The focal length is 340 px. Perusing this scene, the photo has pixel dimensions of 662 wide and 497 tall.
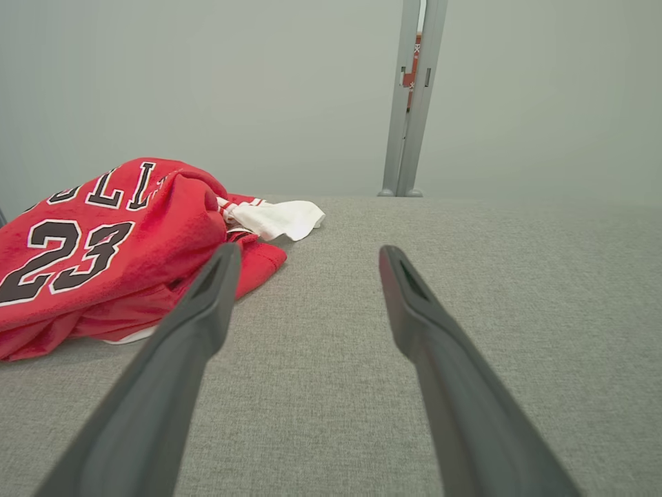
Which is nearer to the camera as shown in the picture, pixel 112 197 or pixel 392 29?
pixel 112 197

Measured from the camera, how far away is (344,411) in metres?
0.210

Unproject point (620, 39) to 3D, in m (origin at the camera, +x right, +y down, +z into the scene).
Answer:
(0.547, -0.395, 0.641)

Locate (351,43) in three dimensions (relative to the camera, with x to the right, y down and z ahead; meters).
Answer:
(0.038, -0.386, 0.623)

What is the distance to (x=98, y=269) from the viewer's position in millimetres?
219

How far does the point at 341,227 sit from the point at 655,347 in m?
0.274

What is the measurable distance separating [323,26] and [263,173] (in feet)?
1.032

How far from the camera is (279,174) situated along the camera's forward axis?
75.5 centimetres

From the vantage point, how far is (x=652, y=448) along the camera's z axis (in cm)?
20.1

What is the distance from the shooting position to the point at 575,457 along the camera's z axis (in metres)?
0.196

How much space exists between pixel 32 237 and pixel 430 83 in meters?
0.689

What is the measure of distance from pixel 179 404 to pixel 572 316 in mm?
307

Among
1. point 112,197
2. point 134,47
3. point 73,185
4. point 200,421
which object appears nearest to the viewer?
point 200,421

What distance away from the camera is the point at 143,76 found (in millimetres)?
621

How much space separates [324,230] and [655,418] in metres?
0.289

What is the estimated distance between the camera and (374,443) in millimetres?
196

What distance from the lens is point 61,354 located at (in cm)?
23.0

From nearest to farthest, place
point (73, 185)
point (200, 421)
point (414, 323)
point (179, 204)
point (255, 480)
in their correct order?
1. point (414, 323)
2. point (255, 480)
3. point (200, 421)
4. point (179, 204)
5. point (73, 185)

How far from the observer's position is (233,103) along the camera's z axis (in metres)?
0.664

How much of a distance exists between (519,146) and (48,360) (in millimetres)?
860

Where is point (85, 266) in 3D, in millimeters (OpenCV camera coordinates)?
(-177, 13, 225)

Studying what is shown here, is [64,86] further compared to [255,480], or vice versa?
[64,86]
